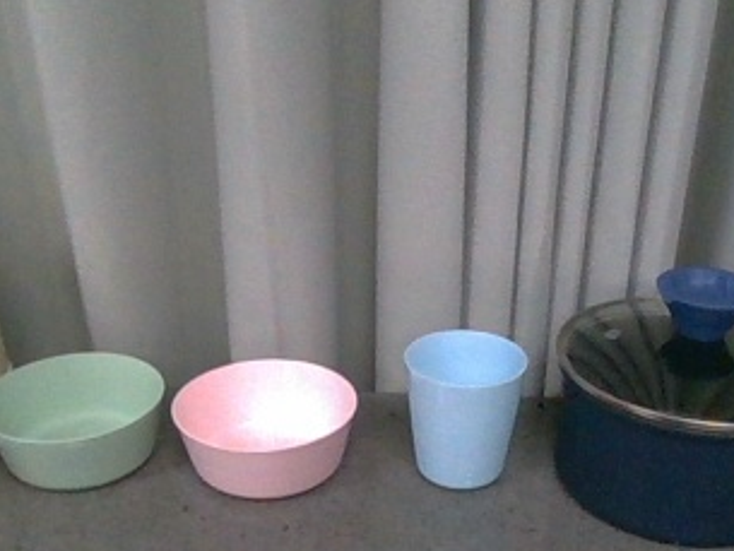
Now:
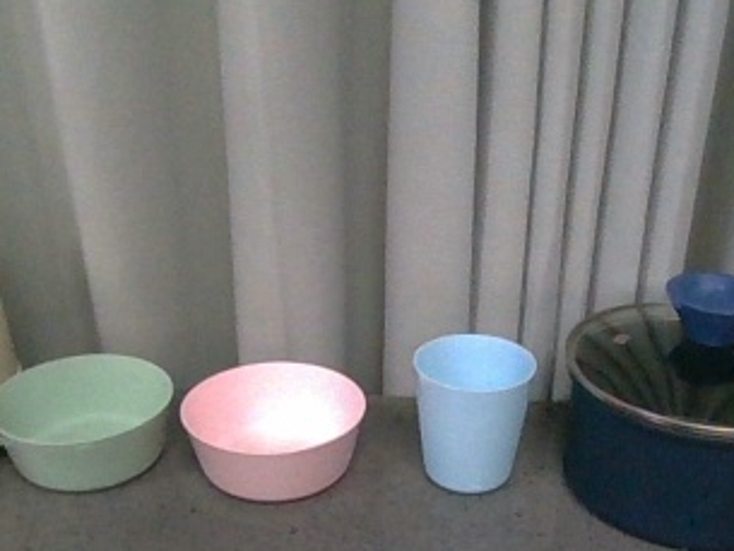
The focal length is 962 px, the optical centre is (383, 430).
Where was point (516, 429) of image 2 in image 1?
[508, 425]
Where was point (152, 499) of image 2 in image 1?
[144, 497]
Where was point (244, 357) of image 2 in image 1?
[235, 354]
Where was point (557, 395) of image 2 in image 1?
[549, 391]
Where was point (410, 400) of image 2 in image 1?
[402, 397]
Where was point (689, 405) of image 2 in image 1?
[680, 400]
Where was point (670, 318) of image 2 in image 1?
[660, 313]
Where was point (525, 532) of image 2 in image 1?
[518, 528]
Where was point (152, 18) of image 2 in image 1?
[141, 14]
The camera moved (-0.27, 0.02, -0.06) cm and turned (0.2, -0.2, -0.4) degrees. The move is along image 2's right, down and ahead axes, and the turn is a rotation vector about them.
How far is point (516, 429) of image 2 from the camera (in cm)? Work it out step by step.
Same point in image 1: (508, 425)
Lens distortion: small
With the camera's turn undone = (508, 425) rotated by (-0.2, 0.2, 0.4) degrees = (511, 429)
Parallax in x = 511 − 516 = -5 px, too small to triangulate
Estimated depth ≈ 58.5 cm
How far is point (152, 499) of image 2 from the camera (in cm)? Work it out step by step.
Same point in image 1: (144, 497)
Lens distortion: small
With the camera's turn undone = (144, 497) rotated by (-0.2, 0.2, 0.4) degrees = (147, 499)
Parallax in x = 147 − 152 = -5 px, too small to triangulate
Estimated depth ≈ 59.3 cm
